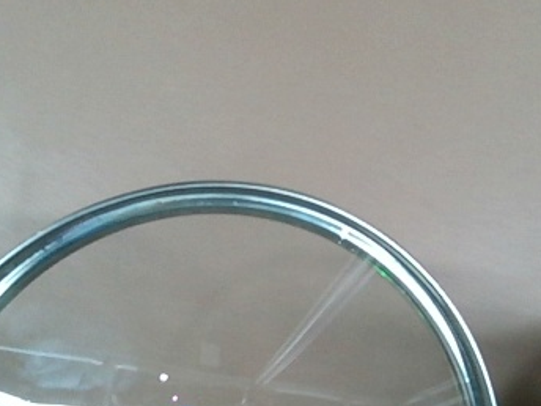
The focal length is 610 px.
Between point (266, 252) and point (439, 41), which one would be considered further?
point (439, 41)

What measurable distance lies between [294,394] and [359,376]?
0.04m

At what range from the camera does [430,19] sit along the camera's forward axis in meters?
0.38

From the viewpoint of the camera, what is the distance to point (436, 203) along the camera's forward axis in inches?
14.31

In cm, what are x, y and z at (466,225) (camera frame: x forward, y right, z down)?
(36.3, 11.9, 1.4)

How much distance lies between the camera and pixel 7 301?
0.19 m

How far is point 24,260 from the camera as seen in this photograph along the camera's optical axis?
19.2cm

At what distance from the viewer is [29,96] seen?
358 millimetres

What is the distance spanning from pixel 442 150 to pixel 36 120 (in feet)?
0.77

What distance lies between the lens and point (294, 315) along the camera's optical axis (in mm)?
352

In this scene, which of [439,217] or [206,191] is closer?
[206,191]

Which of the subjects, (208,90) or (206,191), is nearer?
(206,191)

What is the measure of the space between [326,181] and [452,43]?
11.5cm

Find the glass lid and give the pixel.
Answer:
(195, 342)

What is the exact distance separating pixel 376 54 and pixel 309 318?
16.2 centimetres

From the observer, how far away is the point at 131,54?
36.3 cm

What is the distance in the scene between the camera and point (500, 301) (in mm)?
359

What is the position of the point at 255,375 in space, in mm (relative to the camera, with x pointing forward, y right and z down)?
(348, -9, 100)
